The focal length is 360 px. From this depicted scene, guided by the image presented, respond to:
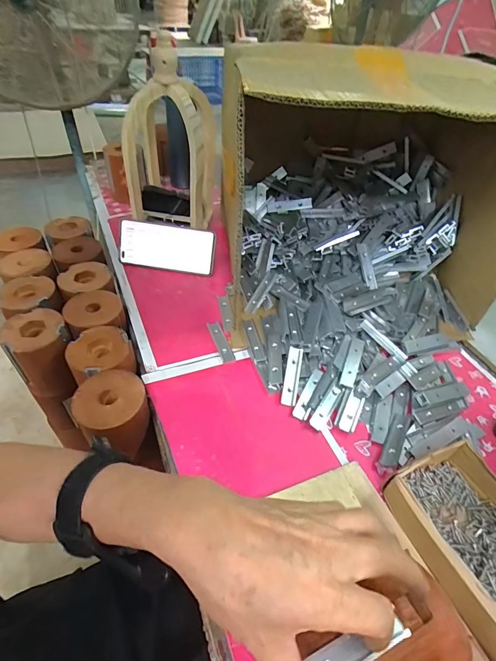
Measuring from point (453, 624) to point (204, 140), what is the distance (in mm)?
582

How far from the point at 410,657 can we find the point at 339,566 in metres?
0.090

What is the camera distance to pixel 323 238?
0.649 metres

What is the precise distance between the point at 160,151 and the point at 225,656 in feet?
3.139

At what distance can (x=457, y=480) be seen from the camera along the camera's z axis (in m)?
0.389

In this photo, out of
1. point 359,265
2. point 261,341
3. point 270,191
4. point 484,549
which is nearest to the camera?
point 484,549

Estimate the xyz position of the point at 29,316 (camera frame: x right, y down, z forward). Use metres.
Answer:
(-0.298, -0.020, 0.495)

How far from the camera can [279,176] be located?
0.702m

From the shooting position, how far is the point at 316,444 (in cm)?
41.6

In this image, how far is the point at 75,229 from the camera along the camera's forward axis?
2.164ft

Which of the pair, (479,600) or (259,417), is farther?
(259,417)

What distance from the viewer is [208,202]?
0.670m

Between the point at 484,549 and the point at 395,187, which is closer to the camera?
the point at 484,549

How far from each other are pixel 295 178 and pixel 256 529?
61.9 centimetres

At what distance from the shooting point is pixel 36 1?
808 mm

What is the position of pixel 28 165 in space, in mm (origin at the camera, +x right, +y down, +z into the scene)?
(-1384, -1043, 2283)

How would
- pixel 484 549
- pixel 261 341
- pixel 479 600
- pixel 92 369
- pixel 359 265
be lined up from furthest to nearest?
1. pixel 359 265
2. pixel 261 341
3. pixel 92 369
4. pixel 484 549
5. pixel 479 600

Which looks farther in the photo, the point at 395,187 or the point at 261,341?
the point at 395,187

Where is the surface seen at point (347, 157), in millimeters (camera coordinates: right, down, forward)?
(193, -336, 702)

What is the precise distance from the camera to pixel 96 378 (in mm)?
426

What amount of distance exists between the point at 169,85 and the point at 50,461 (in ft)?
1.643

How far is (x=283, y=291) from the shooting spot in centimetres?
57.9

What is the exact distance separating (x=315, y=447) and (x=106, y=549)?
0.242 meters
